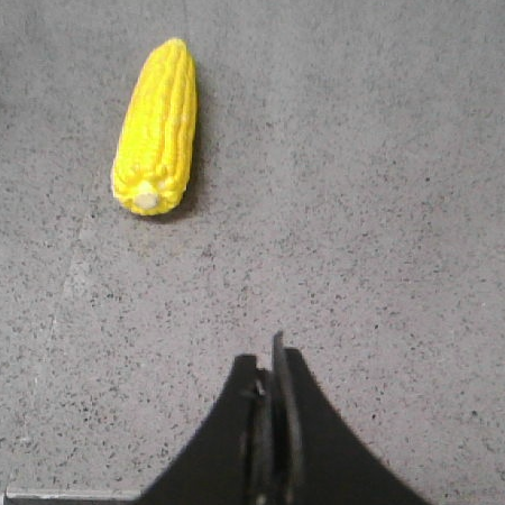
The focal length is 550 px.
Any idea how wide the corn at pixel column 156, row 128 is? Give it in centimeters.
That'd be about 4.7 cm.
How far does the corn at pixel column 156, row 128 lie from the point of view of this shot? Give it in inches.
The camera is 13.8 in from the corn at pixel column 156, row 128.
